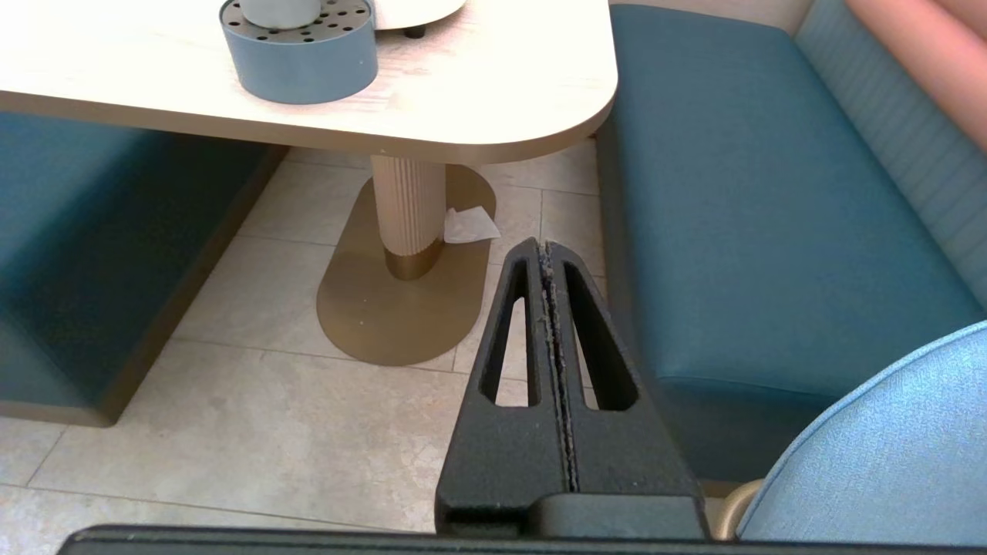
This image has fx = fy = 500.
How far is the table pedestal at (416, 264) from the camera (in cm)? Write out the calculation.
Real size ≈ 38.1 cm
Opposite edges: (335, 251), (485, 276)
Apparent size = √((485 − 335)² + (276 − 251)²) = 152 px
Distance = focal length × real size / apparent size = 500 × 38.1 / 152 = 125.3 cm
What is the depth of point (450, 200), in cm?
135.4
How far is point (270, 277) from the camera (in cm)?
116.0
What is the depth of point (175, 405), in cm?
95.8
